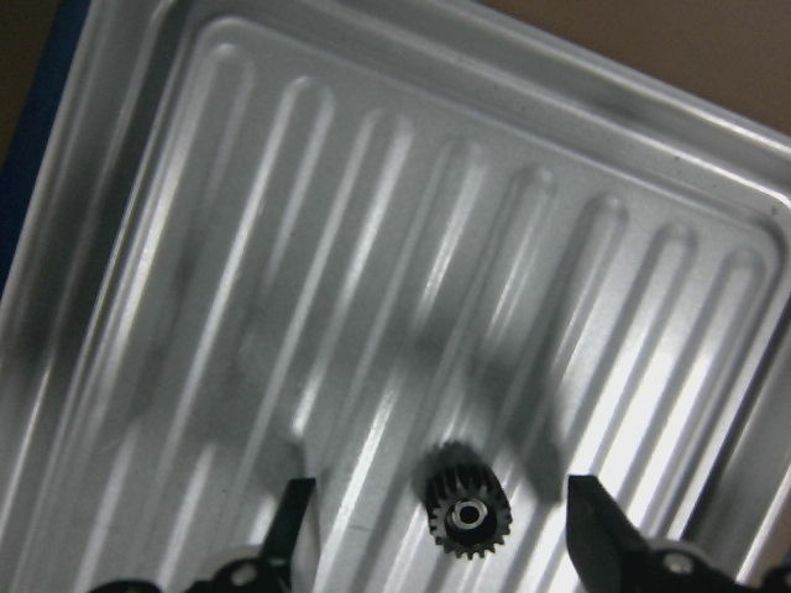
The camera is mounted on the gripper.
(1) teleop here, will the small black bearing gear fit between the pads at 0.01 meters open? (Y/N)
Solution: N.
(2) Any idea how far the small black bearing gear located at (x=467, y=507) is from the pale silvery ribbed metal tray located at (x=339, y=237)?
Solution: About 0.078 meters.
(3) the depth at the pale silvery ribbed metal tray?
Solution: About 0.147 meters.
